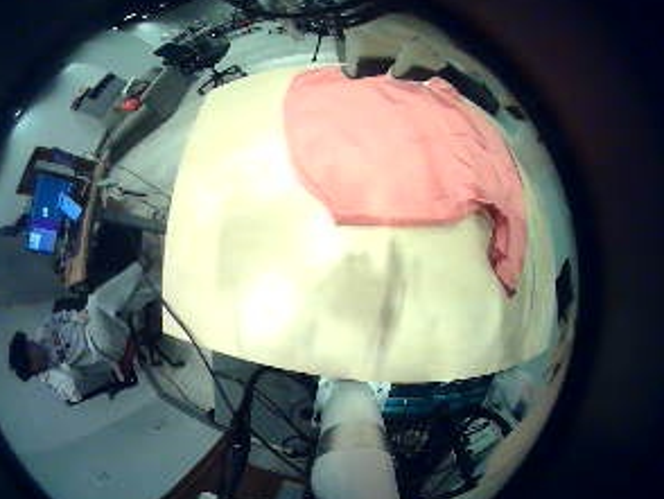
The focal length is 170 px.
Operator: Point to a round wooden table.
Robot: Round wooden table not found.
Operator: How far away from the viewer does point <321, 301> sit? [cm] Number only.
Robot: 24.6
Operator: How far off is point <150, 357> from whoever took this picture? [cm] Number only.
Robot: 65.1
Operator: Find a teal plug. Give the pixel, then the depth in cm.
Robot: Not in frame.
Operator: How far away from the viewer does the table at <319, 278> sit? [cm] Number only.
Robot: 25.1
